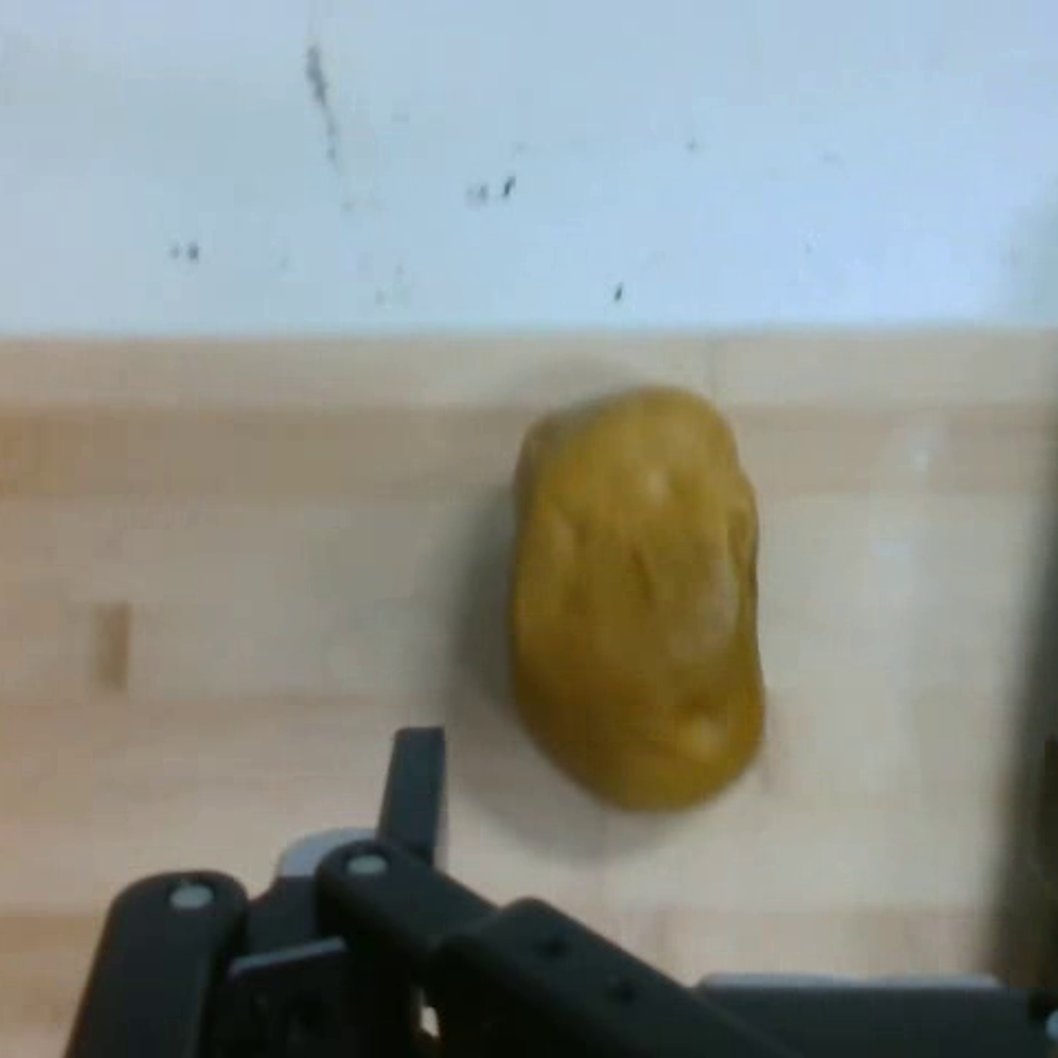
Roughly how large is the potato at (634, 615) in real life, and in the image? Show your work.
Physical size ≈ 9.1 cm
Edges: (626, 391), (642, 812)
Size in pixels = √((642 - 626)² + (812 - 391)²) = 421 px
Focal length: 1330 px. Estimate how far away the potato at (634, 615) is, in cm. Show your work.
Distance from the camera = focal length · physical size / size in pixels = 1330 · 9.1 / 421 = 28.7 cm
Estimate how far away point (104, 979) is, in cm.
10.8
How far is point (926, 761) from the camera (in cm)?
31.3
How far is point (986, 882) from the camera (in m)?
0.306
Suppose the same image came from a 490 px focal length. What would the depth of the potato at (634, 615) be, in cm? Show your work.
Distance from the camera = focal length · physical size / size in pixels = 490 · 9.1 / 421 = 10.6 cm
